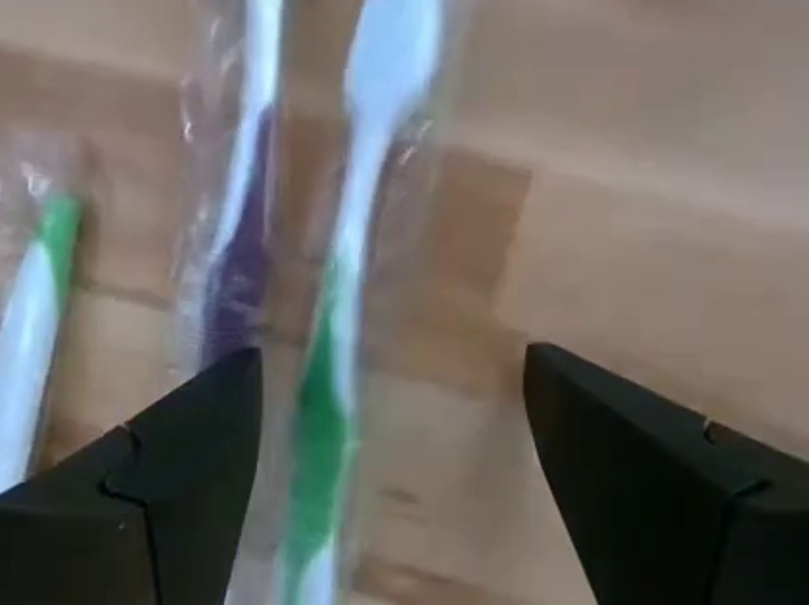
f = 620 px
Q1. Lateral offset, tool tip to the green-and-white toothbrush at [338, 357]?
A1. left: 0.012 m

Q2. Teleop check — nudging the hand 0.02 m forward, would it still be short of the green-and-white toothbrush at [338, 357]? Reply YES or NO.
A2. NO

